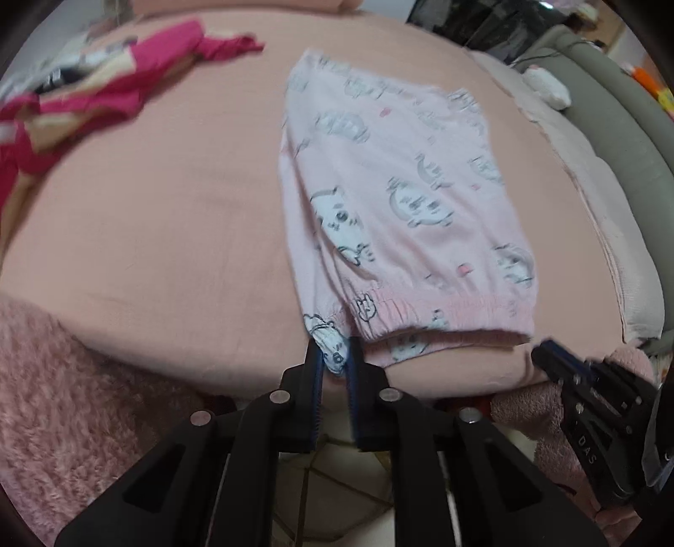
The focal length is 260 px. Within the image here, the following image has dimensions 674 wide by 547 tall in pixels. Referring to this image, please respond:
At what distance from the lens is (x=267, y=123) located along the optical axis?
189mm

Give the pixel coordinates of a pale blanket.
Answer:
[590,189]

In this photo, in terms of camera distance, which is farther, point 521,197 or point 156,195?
point 521,197

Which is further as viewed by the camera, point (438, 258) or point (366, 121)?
point (366, 121)

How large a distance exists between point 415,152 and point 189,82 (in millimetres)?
265

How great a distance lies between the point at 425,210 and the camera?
0.534ft

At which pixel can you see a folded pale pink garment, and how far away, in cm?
[400,202], 16.2 cm

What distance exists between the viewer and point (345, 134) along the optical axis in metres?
0.183

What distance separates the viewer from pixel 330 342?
0.119 metres

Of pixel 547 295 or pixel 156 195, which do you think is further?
pixel 547 295

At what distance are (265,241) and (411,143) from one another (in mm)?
155

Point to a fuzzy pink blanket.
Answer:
[50, 399]

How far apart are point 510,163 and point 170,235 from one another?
40.6 cm

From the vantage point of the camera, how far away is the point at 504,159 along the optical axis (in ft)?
0.923

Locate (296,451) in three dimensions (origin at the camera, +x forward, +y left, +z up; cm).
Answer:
(6.4, 1.1, -5.1)

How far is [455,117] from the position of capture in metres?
0.255

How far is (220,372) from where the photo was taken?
0.114m

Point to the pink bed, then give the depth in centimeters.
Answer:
(147, 210), 13.7 centimeters

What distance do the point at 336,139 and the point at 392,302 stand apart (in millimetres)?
130

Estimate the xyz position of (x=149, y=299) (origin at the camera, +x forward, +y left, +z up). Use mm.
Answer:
(117, 101, -12)

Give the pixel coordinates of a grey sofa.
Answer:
[610,105]

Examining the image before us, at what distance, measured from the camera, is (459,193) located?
0.181 m
